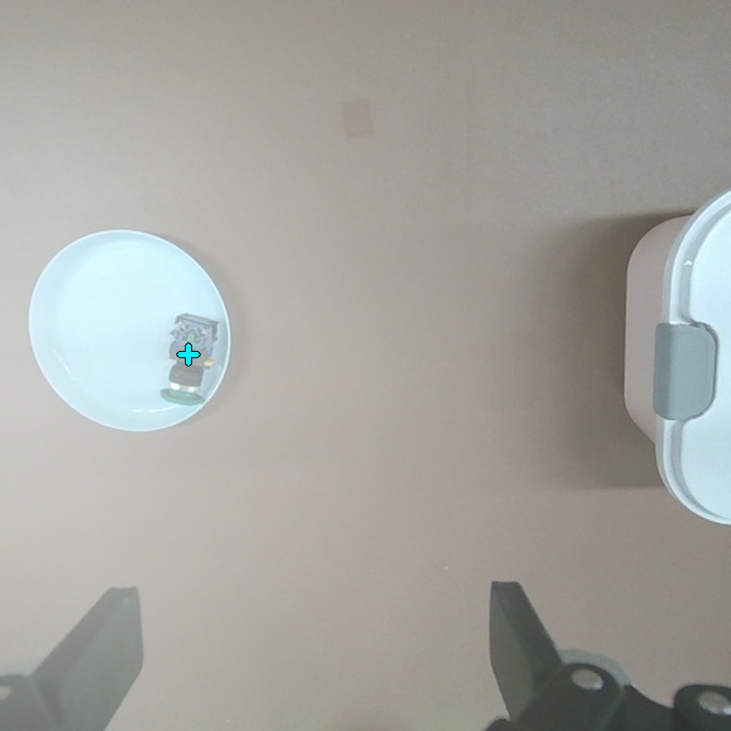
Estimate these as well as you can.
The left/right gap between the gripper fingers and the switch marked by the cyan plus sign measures 0.139 m left.
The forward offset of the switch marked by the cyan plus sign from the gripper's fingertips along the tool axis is 0.362 m.
